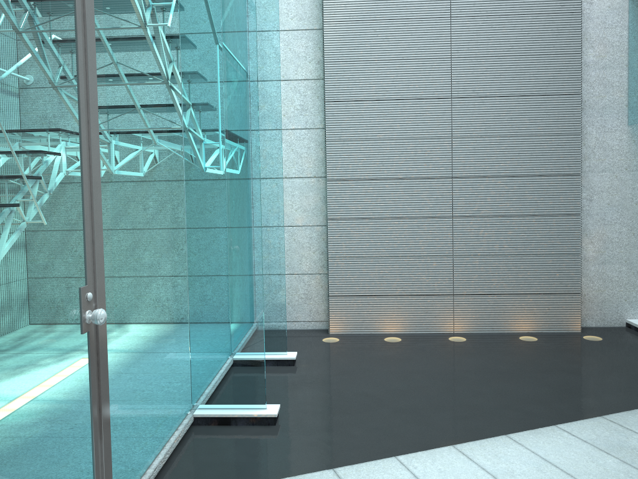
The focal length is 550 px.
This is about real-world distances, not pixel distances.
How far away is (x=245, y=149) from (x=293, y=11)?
2285 mm

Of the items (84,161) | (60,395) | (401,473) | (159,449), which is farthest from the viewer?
(159,449)

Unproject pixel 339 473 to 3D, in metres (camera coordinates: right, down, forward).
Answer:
(0.08, 0.97, 2.12)

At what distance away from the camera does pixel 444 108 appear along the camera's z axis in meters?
4.33

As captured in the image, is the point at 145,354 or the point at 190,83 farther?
the point at 190,83

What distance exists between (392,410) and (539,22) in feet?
10.3

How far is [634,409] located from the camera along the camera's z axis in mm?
2824

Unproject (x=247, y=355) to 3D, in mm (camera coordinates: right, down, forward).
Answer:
(-360, 677, 2761)

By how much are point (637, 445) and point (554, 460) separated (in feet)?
1.35

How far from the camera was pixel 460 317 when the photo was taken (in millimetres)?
4408

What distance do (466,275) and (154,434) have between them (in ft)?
9.35

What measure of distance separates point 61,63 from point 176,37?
114cm

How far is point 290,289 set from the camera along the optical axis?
15.3ft

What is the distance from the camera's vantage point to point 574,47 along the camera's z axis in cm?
425

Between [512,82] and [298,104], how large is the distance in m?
1.70

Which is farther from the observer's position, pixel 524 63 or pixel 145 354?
pixel 524 63

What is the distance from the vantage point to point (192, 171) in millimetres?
2730

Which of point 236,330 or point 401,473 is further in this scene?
point 236,330

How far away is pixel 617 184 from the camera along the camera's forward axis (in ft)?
14.7

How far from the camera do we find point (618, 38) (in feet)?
14.5

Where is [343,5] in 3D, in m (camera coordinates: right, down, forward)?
(0.19, -1.69, 4.33)

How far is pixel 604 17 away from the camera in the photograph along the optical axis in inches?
174

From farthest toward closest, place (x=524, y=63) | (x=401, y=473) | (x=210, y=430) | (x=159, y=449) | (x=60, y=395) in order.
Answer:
(x=524, y=63)
(x=210, y=430)
(x=159, y=449)
(x=401, y=473)
(x=60, y=395)
